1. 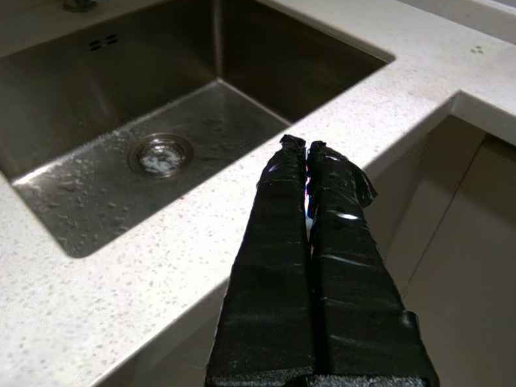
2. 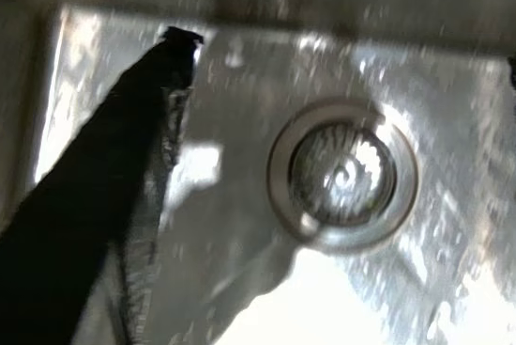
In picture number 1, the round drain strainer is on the left.
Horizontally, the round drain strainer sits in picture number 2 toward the right.
